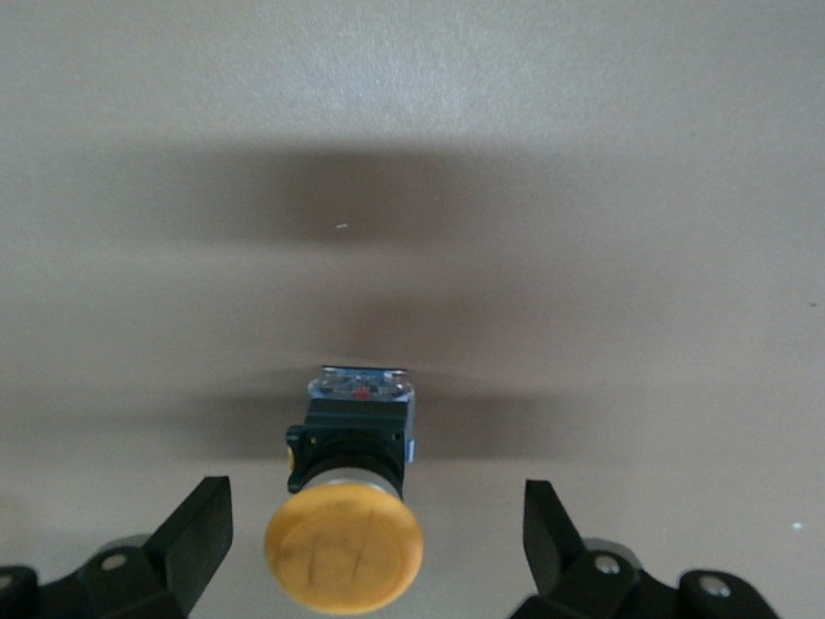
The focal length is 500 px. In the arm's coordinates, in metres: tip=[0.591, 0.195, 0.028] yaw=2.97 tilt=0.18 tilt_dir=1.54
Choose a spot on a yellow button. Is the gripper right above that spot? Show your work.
Yellow button: at (344, 542)
Spot straight below the gripper: (382, 493)
Error right in the image ≈ -0.007 m
Error up in the image ≈ 0.018 m, after correcting for the viewing angle (in raw pixels, the point is below the landing spot)
Image right, in the arm's axes = (cos(yaw), sin(yaw)) = (cos(2.97), sin(2.97)) = (-0.985, 0.171)
Image up, in the arm's axes = (-sin(yaw), cos(yaw)) = (-0.171, -0.985)
Move = error right * image right + error up * image up = -0.007 * (-0.985, 0.171) + 0.018 * (-0.171, -0.985) = (0.004, -0.019) m
Goal = tip + move = (0.591, 0.195) + (0.004, -0.019) = (0.595, 0.176) m
Length of the move = sqrt(0.004^2 + (-0.019)^2) = 0.019 m
Lined up (within 0.02 m)? 0.019 < 0.02, so yes
